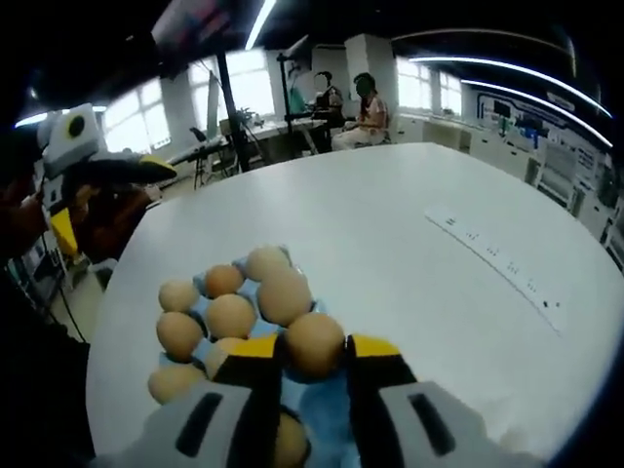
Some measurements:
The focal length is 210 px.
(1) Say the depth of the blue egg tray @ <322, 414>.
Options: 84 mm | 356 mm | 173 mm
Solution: 84 mm
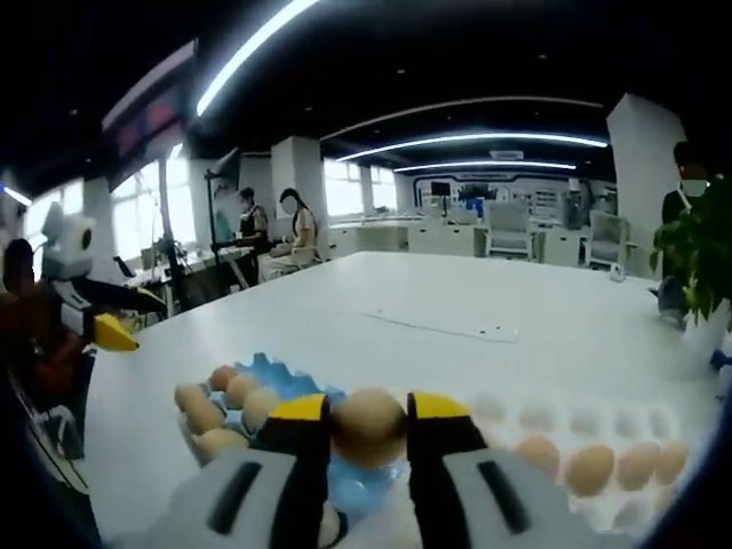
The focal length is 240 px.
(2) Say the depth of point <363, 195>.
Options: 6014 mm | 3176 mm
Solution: 6014 mm
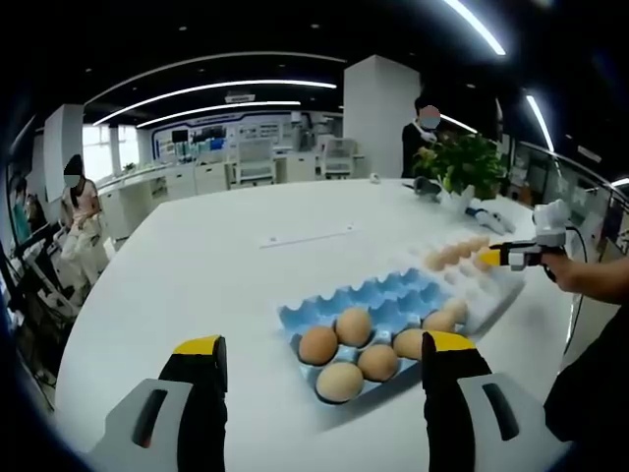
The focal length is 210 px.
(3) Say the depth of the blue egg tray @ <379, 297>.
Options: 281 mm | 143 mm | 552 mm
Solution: 281 mm
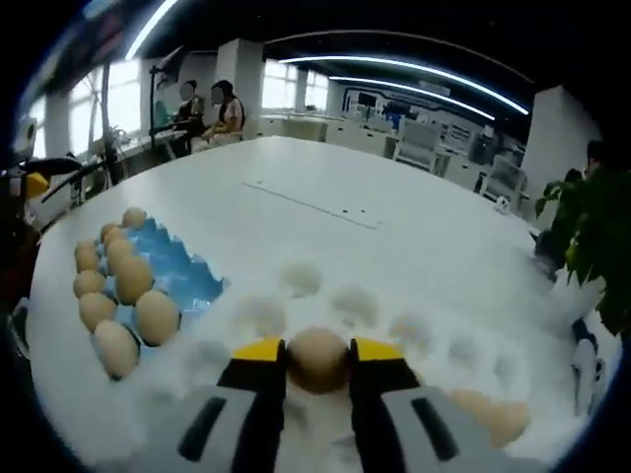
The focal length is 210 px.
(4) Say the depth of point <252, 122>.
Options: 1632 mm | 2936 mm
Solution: 2936 mm
